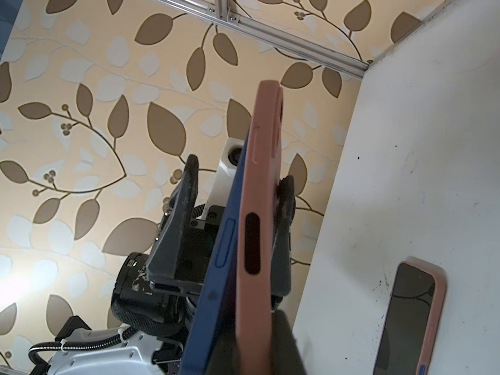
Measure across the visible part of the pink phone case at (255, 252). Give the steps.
True span ~ 1.1 cm
Edges: (237, 252), (272, 253)
Apparent span = sqrt((272 - 237)**2 + (253 - 252)**2) = 35 px
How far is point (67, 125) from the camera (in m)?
0.757
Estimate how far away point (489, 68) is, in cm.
33.5
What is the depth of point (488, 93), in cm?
32.3
